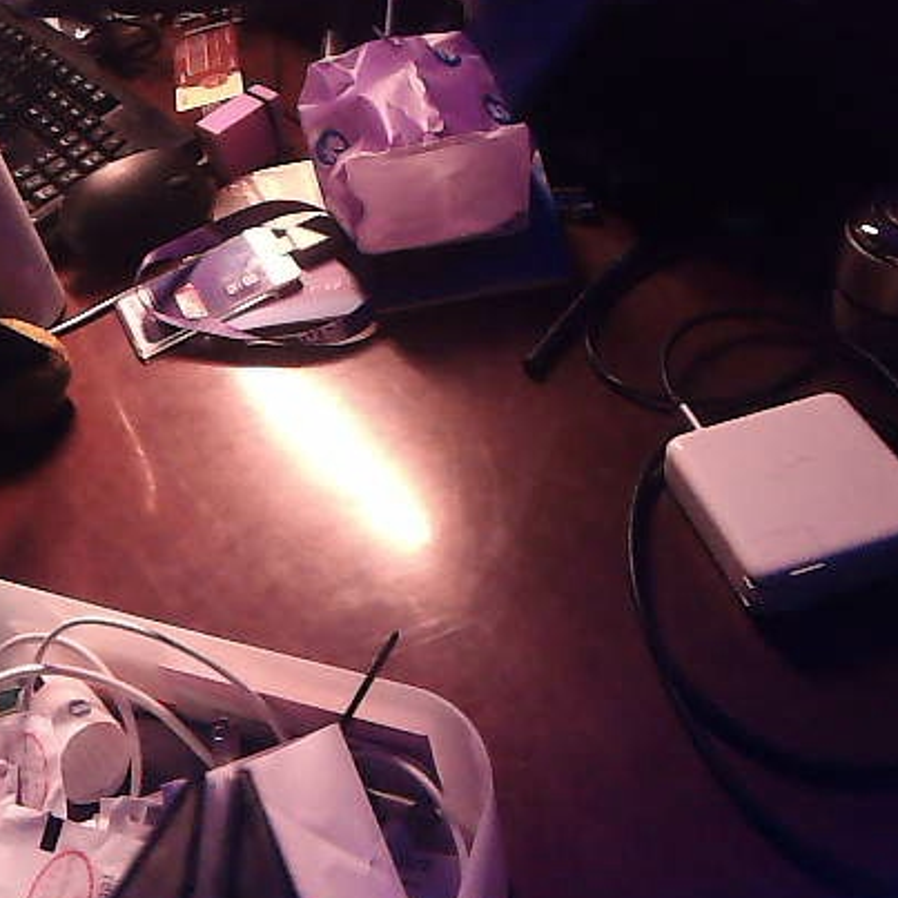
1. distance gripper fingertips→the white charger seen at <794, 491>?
around 37.0 cm
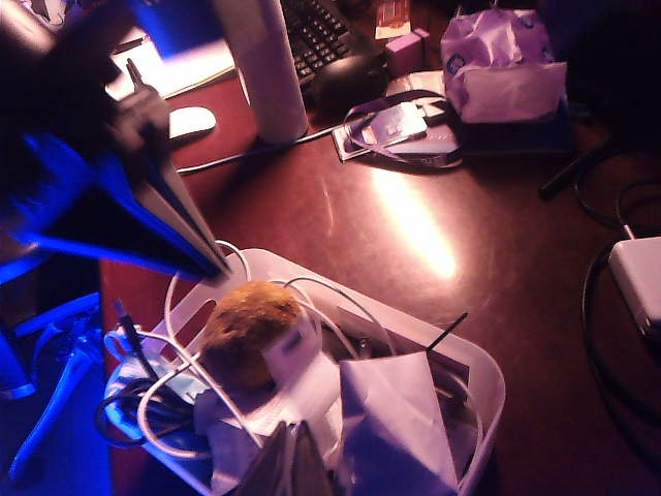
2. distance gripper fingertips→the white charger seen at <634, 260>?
around 36.4 cm
